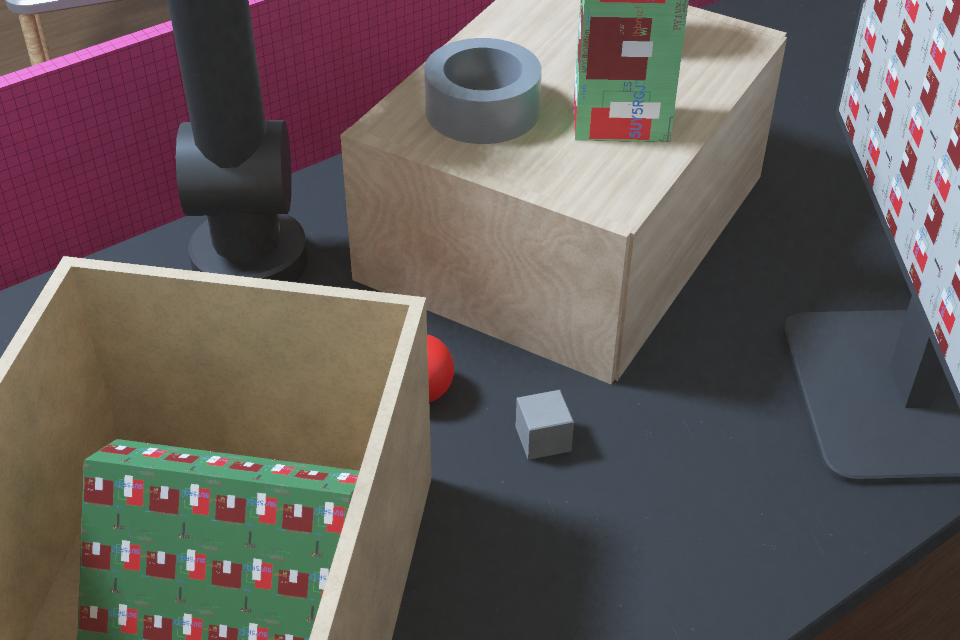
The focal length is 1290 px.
the cube near (544, 424) z-depth: 1154 mm
point (415, 457) depth from viewpoint: 1053 mm
camera-to-point (729, 2) distance: 1789 mm
lens-to-point (702, 43) distance: 1358 mm
camera-to-point (523, 444) distance: 1185 mm
camera-to-point (518, 260) distance: 1210 mm
